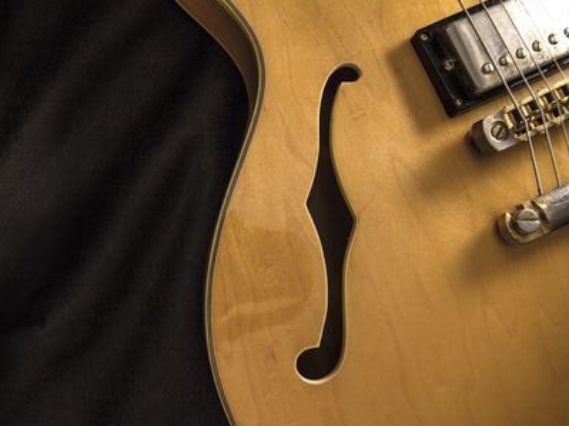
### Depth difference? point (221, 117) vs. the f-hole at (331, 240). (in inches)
4.8 inches

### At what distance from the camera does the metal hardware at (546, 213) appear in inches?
23.1 inches

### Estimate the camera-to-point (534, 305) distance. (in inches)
23.6 inches

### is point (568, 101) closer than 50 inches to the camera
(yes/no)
yes

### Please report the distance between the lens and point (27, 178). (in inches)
26.9 inches

